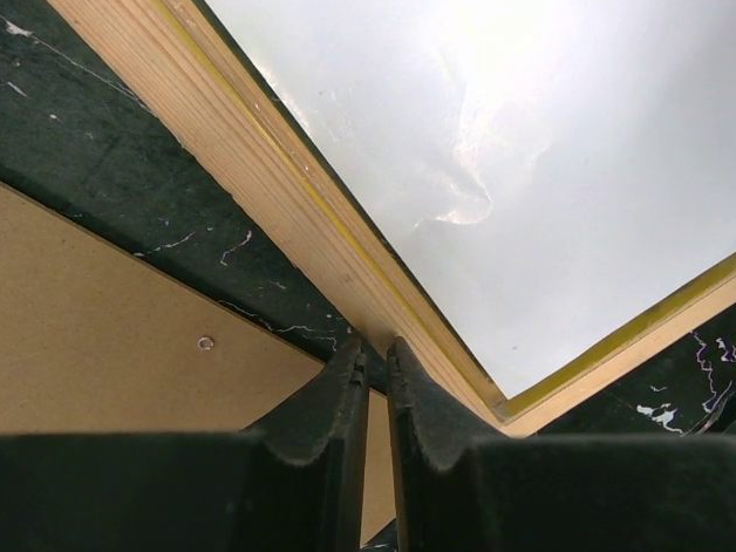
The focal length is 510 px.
Input: Is the spot at x=129, y=82 farther from the camera than the spot at x=88, y=246, or is it the other way around?
Options: the spot at x=88, y=246 | the spot at x=129, y=82
Output: the spot at x=88, y=246
Input: What is the depth value of the spot at x=497, y=97?
Options: 33.7 centimeters | 12.8 centimeters | 20.8 centimeters
Output: 12.8 centimeters
Input: Less than 40 centimeters from the camera: is that where the spot at x=54, y=373 is?
Options: Yes | No
Output: Yes
Input: From the spot at x=129, y=82, how far is the spot at x=497, y=97?
Options: 5.5 centimeters | 13.4 centimeters | 3.5 centimeters | 8.6 centimeters
Output: 8.6 centimeters
Input: i need the depth for the spot at x=106, y=281
Options: 9.5 centimeters | 6.5 centimeters | 13.9 centimeters | 20.3 centimeters
Output: 13.9 centimeters
Input: From this vantage point, how far off is the spot at x=519, y=374?
Options: 35.2 centimeters | 17.0 centimeters
Output: 17.0 centimeters
Input: Please compute the straight-line distance between the spot at x=54, y=373 and the spot at x=106, y=281.
Options: 7.0 centimeters | 13.8 centimeters | 1.8 centimeters | 3.5 centimeters
Output: 3.5 centimeters
Input: Using depth, how far is the spot at x=525, y=274 from the spot at x=88, y=246?
Options: 2.8 centimeters | 12.3 centimeters | 25.9 centimeters | 5.8 centimeters
Output: 12.3 centimeters
